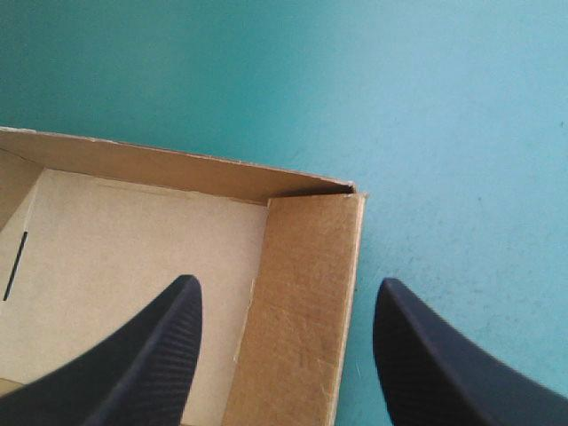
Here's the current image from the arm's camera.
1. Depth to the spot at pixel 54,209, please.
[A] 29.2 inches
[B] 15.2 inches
B
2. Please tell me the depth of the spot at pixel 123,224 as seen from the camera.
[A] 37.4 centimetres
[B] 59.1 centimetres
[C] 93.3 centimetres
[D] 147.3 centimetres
A
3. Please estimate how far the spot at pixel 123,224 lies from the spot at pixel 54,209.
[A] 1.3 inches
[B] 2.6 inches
B
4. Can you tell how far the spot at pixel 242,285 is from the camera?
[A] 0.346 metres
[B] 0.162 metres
A
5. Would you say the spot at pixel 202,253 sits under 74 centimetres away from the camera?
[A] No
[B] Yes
B
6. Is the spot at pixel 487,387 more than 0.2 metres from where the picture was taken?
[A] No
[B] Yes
A
